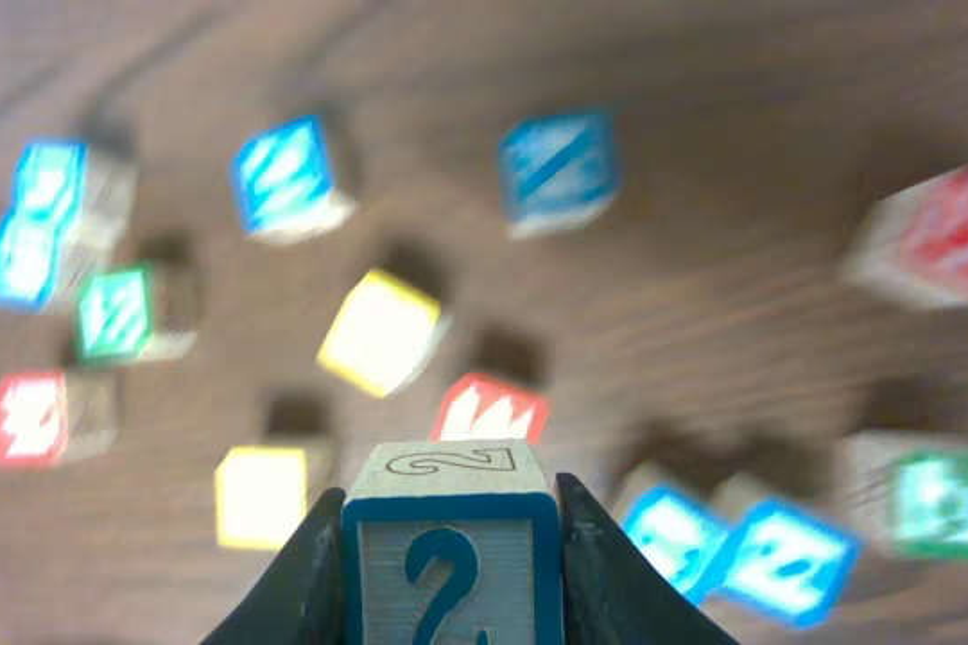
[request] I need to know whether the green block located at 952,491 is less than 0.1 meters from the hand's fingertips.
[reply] no
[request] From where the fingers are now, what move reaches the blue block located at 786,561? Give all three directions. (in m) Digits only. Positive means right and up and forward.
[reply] (0.106, -0.068, 0.058)
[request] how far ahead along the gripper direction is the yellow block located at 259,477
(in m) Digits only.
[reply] 0.094
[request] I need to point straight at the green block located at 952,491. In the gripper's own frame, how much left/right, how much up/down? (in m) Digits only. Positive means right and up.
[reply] (0.150, -0.044)
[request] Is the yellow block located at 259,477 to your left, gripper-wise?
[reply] yes
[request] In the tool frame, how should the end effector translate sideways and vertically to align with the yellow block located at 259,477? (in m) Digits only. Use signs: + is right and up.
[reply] (-0.064, -0.067)
